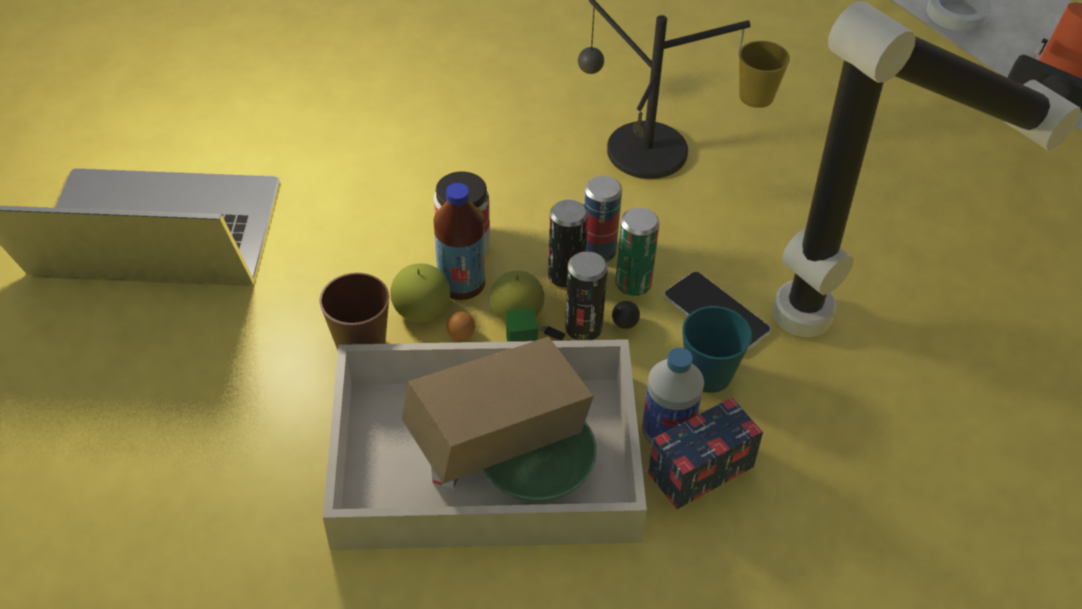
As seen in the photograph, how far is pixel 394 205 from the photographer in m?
1.881

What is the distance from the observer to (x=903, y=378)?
1.679 metres

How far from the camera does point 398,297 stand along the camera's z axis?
168.3 cm

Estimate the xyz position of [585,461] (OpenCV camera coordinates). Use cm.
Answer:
(5.6, 19.9, 155.0)

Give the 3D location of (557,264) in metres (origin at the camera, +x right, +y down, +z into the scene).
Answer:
(0.024, -0.056, 1.739)

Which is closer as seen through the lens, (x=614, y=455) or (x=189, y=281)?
(x=614, y=455)

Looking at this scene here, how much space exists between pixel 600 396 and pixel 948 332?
1.677 ft

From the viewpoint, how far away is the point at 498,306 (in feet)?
5.542

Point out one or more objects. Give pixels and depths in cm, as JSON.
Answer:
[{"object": "can", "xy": [586, 296], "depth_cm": 163.4}]

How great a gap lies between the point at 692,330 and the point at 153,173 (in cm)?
87.5

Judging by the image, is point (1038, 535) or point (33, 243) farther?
point (33, 243)

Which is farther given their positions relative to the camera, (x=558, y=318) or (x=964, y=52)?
(x=964, y=52)

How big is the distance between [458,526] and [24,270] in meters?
0.769

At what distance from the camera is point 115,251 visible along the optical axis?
1679mm

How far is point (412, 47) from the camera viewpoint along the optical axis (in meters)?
2.139

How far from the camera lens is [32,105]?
202.0 centimetres

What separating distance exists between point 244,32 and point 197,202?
17.29 inches

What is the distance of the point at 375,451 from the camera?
1581 millimetres
